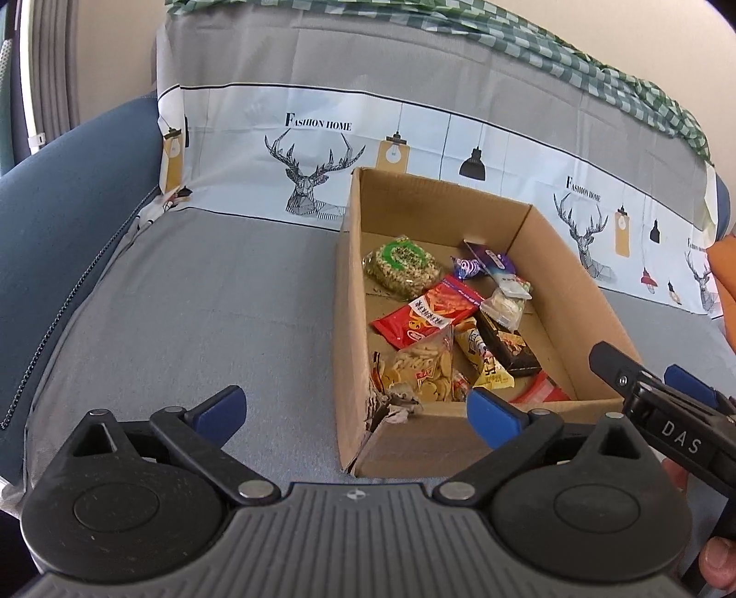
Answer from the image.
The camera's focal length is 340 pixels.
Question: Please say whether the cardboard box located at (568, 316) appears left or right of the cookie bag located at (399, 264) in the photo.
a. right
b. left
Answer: a. right

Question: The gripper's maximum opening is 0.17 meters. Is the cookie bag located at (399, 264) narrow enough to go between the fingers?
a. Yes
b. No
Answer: a. Yes

